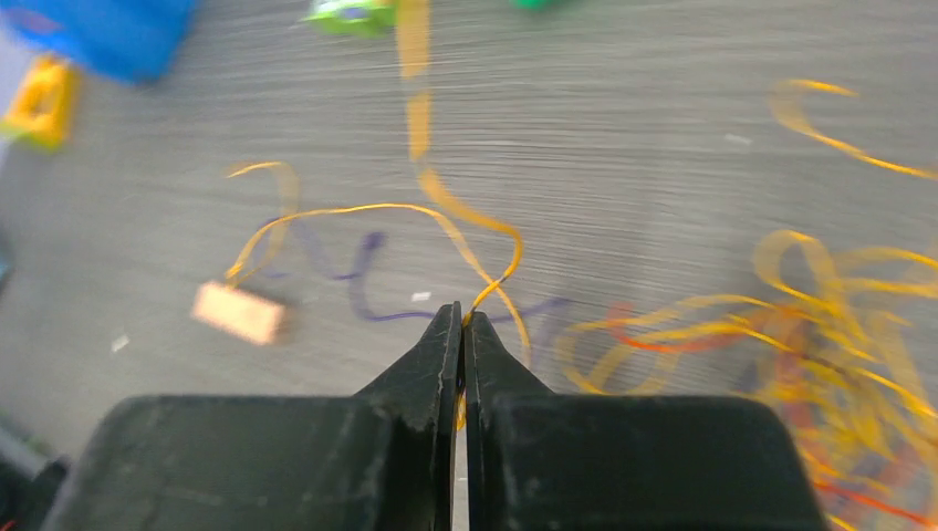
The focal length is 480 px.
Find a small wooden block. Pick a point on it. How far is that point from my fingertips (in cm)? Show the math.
Where the fingertips would meet: pixel (461, 321), depth ~ 14.9 cm
Small wooden block: pixel (249, 315), depth ~ 30.2 cm
Ahead = object depth - fingertip depth = 30.2 - 14.9 = 15.3 cm
Right of the fingertips ~ -13.8 cm
Down from the fingertips ~ 1.4 cm
Straight-line distance = sqrt(ahead**2 + right**2 + down**2) = sqrt(15.3**2 + (-13.8)**2 + 1.4**2) = 20.7 cm
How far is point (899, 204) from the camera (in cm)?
18.3
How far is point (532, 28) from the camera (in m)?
0.271
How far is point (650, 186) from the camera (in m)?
0.225
